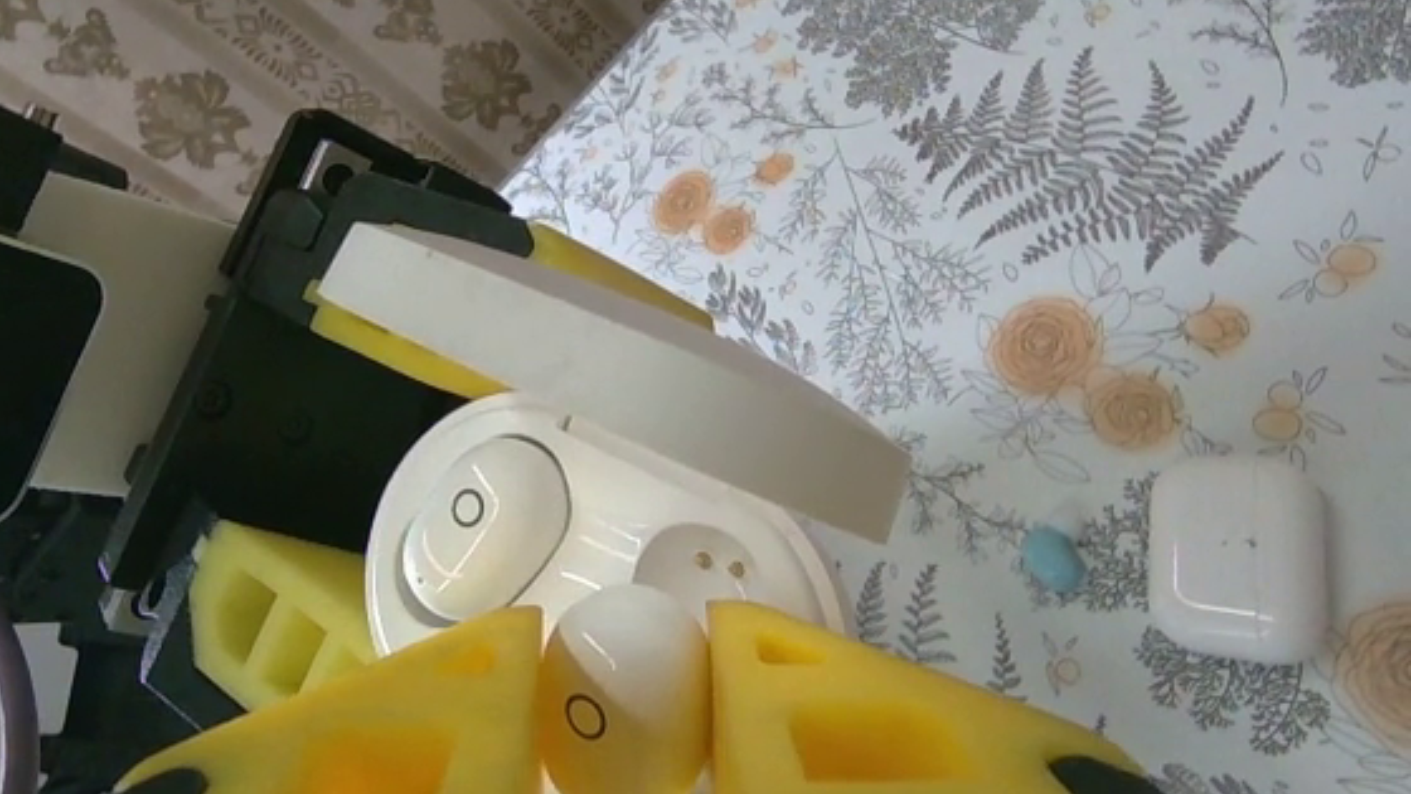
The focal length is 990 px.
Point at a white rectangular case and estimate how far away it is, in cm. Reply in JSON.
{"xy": [1240, 558], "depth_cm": 28.0}
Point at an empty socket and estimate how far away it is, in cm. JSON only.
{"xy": [701, 570], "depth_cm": 10.2}
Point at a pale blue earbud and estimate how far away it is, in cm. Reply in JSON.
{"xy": [1046, 555], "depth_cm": 32.1}
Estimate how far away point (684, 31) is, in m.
0.613
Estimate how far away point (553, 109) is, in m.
0.733
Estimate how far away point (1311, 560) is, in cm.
27.3
